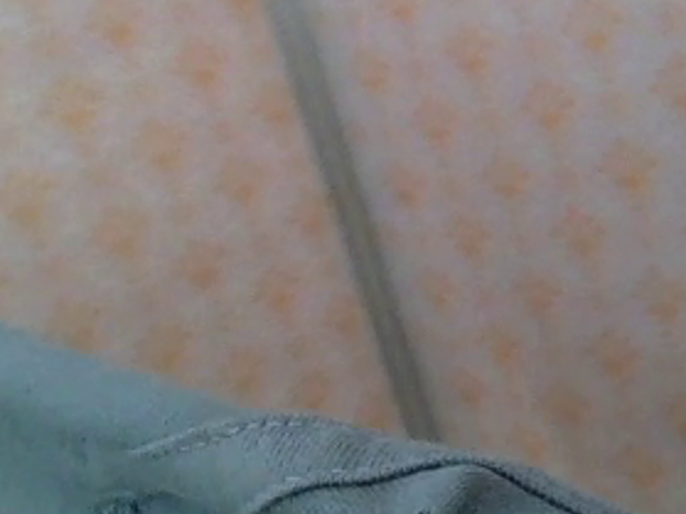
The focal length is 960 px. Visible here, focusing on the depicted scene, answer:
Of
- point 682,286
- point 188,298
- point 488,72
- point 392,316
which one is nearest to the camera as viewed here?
point 682,286

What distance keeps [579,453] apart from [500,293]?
184mm

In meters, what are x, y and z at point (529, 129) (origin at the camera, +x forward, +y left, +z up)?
(0.856, -0.170, 0.116)

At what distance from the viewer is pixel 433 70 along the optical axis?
917mm

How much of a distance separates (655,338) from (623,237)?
0.10 meters

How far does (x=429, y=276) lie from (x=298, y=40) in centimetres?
28.8

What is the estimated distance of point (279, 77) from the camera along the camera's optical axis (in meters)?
1.02

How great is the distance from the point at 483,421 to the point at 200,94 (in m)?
0.47

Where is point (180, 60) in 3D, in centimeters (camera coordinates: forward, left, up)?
(95.1, 15.6, 19.3)

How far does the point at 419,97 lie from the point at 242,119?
0.18m

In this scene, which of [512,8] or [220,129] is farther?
[220,129]

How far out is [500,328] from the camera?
3.262ft

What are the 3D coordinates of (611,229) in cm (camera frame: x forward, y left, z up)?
(83.2, -23.7, 2.4)

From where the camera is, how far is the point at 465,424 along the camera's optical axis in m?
1.10

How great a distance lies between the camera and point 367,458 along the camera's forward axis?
89 millimetres

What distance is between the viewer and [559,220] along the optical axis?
0.87 metres

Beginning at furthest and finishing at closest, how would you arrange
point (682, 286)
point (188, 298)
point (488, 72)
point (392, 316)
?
point (392, 316)
point (188, 298)
point (488, 72)
point (682, 286)

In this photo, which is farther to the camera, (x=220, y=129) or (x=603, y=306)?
(x=220, y=129)

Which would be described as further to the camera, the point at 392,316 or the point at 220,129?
the point at 392,316

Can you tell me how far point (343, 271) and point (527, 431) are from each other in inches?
10.49

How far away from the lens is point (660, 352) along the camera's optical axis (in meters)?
0.84

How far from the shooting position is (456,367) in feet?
3.53

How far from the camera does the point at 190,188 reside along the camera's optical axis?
0.96m
